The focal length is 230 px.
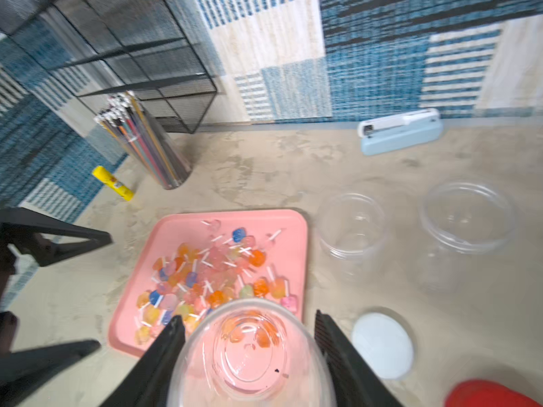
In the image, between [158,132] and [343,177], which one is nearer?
[343,177]

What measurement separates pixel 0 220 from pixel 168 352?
22.7 centimetres

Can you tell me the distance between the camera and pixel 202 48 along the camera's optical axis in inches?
18.14

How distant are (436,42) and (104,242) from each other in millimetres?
482

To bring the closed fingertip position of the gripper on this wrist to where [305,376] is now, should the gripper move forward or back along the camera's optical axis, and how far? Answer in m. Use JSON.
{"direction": "back", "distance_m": 0.018}

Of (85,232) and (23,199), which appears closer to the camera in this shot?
(85,232)

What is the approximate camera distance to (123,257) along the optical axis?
0.441 meters

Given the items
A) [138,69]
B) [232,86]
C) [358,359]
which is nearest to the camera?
[358,359]

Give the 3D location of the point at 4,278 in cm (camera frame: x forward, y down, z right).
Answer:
(16.7, 5.8, -21.8)

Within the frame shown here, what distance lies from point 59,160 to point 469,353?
877 millimetres

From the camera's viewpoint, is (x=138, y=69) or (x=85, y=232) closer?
(x=85, y=232)

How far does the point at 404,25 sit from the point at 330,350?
0.410m

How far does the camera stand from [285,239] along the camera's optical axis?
1.132 ft

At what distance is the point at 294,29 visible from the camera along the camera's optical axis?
0.380 metres

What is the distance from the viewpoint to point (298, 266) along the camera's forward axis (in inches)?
12.50

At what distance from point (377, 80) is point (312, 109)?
0.422ft

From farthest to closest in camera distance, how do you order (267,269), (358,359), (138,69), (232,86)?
(138,69) → (232,86) → (267,269) → (358,359)

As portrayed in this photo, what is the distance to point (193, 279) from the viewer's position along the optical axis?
0.350m

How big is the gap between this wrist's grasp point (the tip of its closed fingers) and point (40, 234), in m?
0.232

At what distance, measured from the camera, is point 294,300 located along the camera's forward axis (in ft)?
0.957

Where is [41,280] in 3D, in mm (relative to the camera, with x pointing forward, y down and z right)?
(484, 168, -536)

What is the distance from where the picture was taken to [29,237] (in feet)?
0.616

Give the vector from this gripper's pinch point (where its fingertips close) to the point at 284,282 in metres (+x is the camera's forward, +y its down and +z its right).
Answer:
(0.214, 0.048, 0.025)

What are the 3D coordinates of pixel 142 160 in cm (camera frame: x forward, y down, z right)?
(44.3, -8.3, -26.4)

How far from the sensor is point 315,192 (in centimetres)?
38.0

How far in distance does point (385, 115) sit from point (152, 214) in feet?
1.650

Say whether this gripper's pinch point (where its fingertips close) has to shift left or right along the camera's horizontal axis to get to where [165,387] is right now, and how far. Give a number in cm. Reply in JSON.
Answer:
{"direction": "left", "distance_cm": 2.1}
